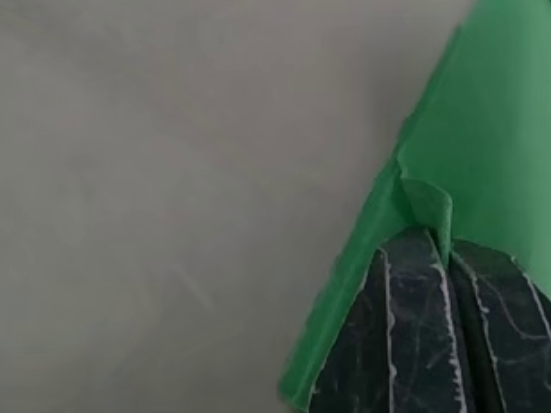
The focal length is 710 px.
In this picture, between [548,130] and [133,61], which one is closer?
[133,61]

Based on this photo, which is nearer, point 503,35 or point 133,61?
point 133,61

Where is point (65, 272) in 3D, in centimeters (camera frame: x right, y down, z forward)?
(-2.1, 0.7, 7.7)

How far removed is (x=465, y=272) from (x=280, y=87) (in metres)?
0.04

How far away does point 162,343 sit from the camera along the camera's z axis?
77 millimetres

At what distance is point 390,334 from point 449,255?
0.086 ft

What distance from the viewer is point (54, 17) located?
0.09m

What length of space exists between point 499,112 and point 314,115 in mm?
36

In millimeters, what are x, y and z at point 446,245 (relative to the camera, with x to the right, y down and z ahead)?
(24, 5, 97)

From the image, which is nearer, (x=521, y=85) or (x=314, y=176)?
(x=314, y=176)

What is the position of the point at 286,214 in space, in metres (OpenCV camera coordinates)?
(0.002, 0.001, 0.087)

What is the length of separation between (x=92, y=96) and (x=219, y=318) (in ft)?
0.10

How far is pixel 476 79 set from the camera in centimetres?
11.2

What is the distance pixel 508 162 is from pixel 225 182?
1.91 inches

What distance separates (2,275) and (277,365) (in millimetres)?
29

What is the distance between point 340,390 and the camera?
0.07 metres

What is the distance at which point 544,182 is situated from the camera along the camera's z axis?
11.1 cm

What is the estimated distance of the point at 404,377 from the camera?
6.6cm

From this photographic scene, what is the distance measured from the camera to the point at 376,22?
0.350 feet

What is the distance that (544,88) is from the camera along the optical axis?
12.0 cm

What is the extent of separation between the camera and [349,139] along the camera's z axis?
0.10m
